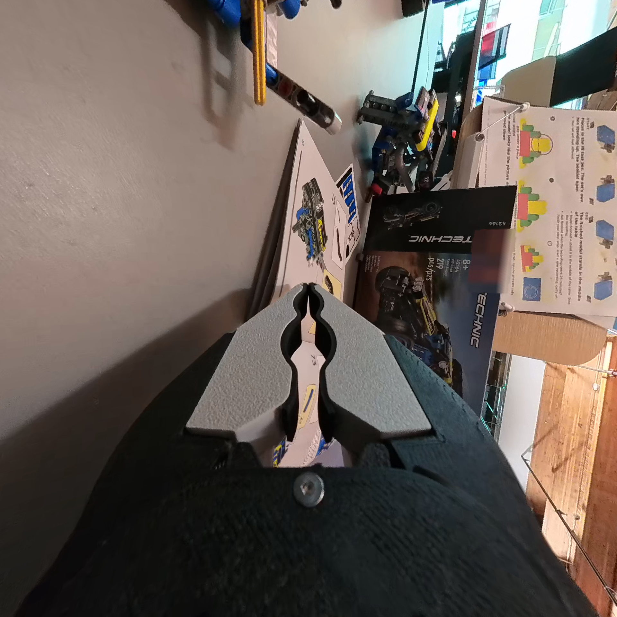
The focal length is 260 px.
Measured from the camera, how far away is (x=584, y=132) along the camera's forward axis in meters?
0.35

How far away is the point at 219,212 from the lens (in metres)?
0.12

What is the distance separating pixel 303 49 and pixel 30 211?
0.17 metres

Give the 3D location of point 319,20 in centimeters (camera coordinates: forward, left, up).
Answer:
(16.8, -0.7, 18.7)

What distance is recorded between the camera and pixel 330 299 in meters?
0.12

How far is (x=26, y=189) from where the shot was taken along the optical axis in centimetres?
6.5

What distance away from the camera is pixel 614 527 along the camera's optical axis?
3710 millimetres

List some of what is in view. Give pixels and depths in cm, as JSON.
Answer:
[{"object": "open instruction booklet", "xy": [317, 213], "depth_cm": 19.0}]

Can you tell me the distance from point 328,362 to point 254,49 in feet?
0.39

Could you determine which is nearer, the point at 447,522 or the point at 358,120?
the point at 447,522

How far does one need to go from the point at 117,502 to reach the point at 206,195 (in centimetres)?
10.7

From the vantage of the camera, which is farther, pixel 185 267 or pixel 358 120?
pixel 358 120

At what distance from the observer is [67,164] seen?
0.07 metres

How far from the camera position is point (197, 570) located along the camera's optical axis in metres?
0.04

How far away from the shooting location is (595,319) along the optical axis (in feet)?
1.13

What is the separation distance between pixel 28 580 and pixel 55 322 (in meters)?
0.08

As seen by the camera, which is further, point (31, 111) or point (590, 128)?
point (590, 128)

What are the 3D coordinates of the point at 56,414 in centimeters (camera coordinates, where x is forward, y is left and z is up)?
(7.7, 7.5, -3.2)
